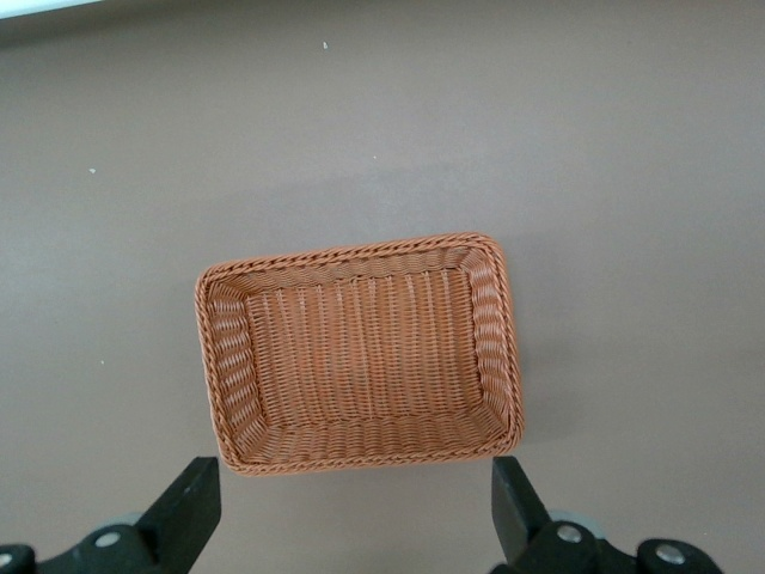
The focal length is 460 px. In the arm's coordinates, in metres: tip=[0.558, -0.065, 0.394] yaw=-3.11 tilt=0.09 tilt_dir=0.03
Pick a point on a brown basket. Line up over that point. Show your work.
Brown basket: pixel (359, 458)
Spot straight below the gripper: (407, 316)
Gap right in the image ≈ -0.051 m
Gap up in the image ≈ -0.144 m
Image right, in the arm's axes = (cos(yaw), sin(yaw)) = (cos(-3.11), sin(-3.11)) = (-1.000, -0.032)
Image up, in the arm's axes = (-sin(yaw), cos(yaw)) = (0.032, -1.000)
Move = gap right × image right + gap up × image up = -0.051 × (-1.000, -0.032) + (-0.144) × (0.032, -1.000) = (0.046, 0.146) m
Target = tip + move = (0.558, -0.065) + (0.046, 0.146) = (0.604, 0.081) m
Distance to move = √(0.046² + 0.146²) = 0.153 m
Already lined up (within 0.02 m)? 0.153 ≥ 0.02, so no
